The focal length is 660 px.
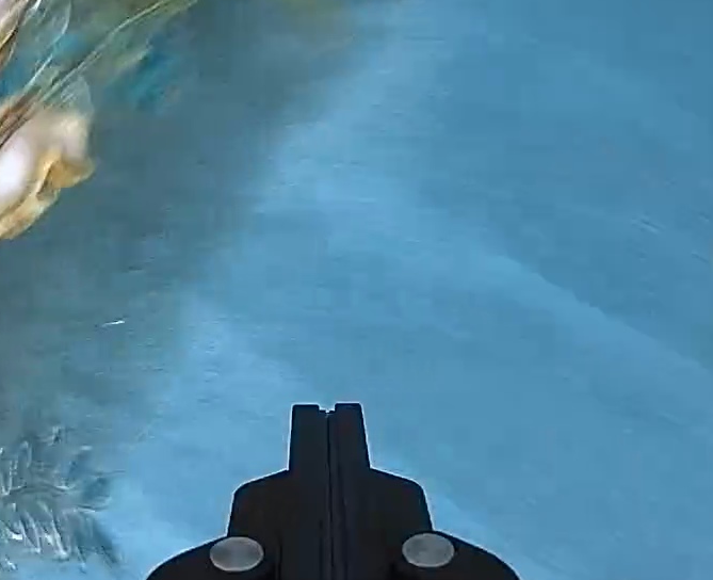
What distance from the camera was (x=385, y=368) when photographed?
214 mm

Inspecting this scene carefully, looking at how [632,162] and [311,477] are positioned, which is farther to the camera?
[632,162]

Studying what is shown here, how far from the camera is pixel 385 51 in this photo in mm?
234

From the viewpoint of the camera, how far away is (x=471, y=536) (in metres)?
0.193

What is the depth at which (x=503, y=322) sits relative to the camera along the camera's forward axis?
7.94 inches

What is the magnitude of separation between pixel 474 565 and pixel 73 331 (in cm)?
24.2

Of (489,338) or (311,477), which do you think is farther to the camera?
(489,338)

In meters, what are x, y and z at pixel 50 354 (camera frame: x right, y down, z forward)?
(-0.139, 0.031, 0.278)

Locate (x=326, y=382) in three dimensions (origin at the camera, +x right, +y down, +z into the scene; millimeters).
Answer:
(-10, 31, 222)

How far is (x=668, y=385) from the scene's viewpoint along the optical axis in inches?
7.02

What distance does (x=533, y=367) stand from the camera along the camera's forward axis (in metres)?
0.195

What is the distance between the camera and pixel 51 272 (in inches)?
11.28

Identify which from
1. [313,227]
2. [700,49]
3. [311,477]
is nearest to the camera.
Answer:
[311,477]

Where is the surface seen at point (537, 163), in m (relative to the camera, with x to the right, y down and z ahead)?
(0.059, -0.040, 0.205)

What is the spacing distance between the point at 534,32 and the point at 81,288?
215 millimetres

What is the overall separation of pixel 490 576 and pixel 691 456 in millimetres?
127

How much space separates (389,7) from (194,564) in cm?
21.7

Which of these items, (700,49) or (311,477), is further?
(700,49)

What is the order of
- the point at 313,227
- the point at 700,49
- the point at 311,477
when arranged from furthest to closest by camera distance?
the point at 313,227 → the point at 700,49 → the point at 311,477

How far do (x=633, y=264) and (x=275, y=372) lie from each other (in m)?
0.125

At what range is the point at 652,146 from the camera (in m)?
0.191

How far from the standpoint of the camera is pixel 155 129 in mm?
274

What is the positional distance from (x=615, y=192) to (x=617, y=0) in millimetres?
71
